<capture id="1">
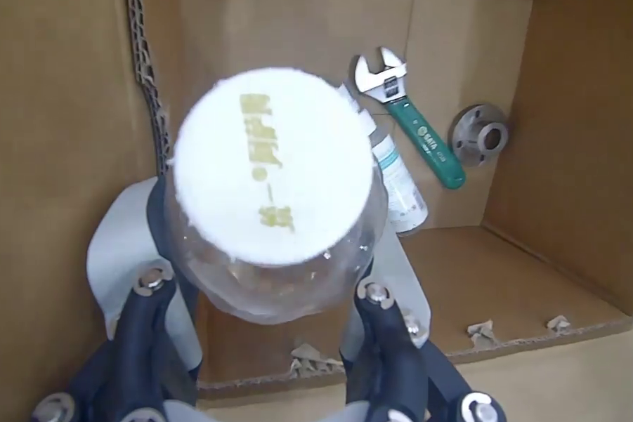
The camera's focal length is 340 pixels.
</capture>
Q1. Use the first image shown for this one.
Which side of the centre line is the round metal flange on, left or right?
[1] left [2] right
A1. [2]

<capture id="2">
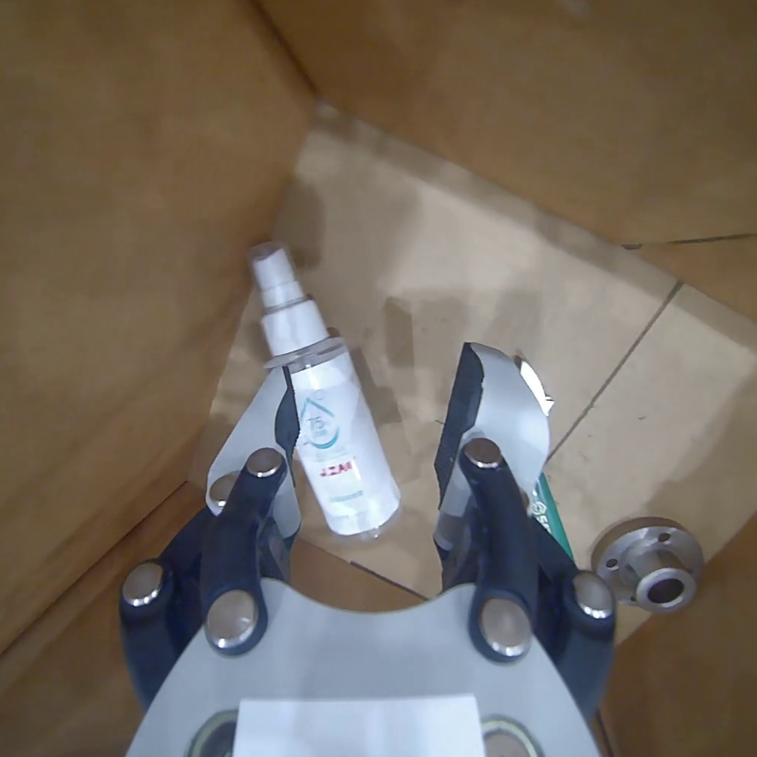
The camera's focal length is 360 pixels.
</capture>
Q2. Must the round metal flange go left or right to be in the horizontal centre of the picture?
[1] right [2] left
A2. [2]

